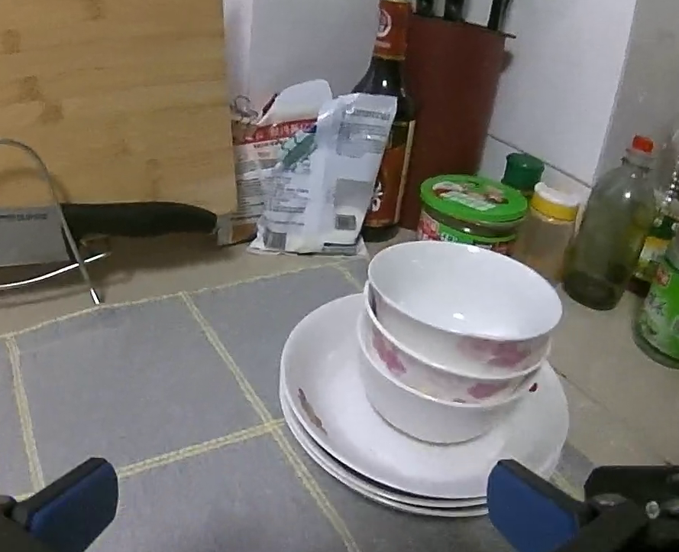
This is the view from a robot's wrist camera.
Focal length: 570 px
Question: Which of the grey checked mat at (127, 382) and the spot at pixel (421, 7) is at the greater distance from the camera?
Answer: spot at pixel (421, 7)

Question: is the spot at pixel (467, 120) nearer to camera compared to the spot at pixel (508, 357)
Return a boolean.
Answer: False

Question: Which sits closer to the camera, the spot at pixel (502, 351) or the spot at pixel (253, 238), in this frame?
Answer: spot at pixel (502, 351)

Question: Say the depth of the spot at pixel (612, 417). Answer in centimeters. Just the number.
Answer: 39.5

